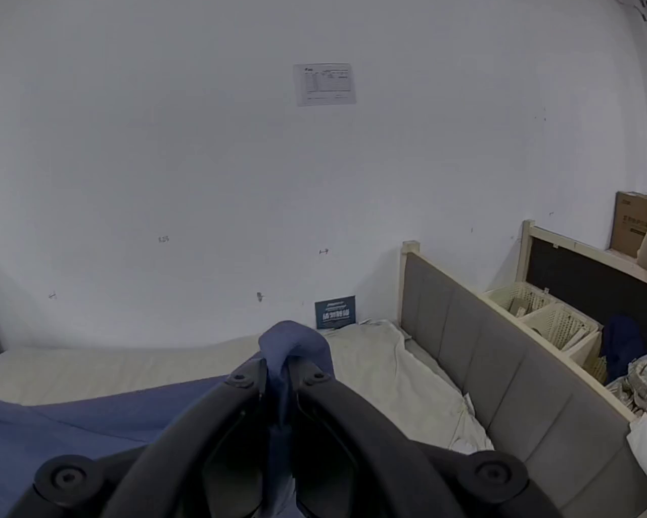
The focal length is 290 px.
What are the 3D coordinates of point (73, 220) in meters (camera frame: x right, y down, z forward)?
(-0.996, -0.136, 0.843)

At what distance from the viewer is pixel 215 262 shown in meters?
1.042

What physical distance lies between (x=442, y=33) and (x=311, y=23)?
0.598 meters

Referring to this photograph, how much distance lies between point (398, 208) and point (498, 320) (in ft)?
2.108

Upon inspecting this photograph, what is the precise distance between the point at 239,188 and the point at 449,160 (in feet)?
2.917

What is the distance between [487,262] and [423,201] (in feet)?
1.795

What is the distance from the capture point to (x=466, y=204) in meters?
1.229

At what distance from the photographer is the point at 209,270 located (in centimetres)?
104.6

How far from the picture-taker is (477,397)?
2.230 ft

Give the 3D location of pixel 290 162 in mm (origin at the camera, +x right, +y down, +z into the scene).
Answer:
(-115, -349, 992)

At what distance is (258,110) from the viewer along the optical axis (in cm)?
90.4

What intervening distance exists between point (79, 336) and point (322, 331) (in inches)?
45.25

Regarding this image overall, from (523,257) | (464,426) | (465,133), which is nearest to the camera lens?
(464,426)

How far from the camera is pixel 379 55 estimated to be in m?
0.931

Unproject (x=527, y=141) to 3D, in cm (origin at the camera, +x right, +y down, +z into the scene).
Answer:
(111.6, -58.7, 121.5)

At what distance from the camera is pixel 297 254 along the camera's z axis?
3.640 feet

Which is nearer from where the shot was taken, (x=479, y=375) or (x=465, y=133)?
(x=479, y=375)

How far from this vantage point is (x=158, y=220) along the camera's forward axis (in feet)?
3.085

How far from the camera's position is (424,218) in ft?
3.921

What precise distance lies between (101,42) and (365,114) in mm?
1091

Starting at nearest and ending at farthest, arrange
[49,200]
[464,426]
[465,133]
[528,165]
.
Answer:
[464,426]
[49,200]
[465,133]
[528,165]

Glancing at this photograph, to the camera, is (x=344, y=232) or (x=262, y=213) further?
(x=344, y=232)

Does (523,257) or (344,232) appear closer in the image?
(344,232)
